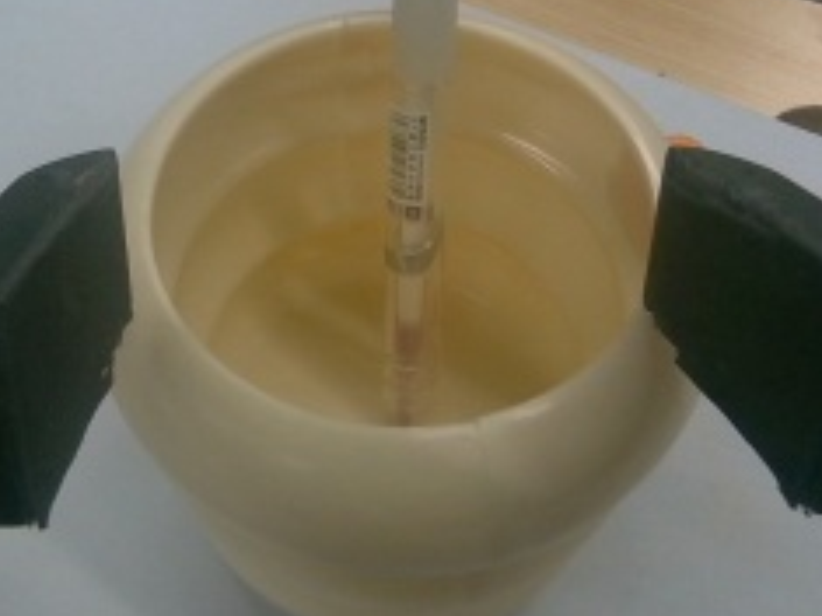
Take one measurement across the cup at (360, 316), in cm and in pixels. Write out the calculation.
Physical span: about 6.4 cm
Edge pixels: (135, 311), (653, 324)
Span in the image = sqrt((653 - 135)^2 + (324 - 311)^2) = 518 px
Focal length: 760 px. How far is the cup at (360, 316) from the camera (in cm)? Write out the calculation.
Depth = focal length * physical span / span in the image = 760 * 6.4 / 518 = 9.4 cm
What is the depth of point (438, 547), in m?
0.100
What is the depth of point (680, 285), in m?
0.090
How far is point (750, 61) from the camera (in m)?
0.302
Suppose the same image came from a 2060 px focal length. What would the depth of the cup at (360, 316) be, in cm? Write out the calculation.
Depth = focal length * physical span / span in the image = 2060 * 6.4 / 518 = 25.5 cm
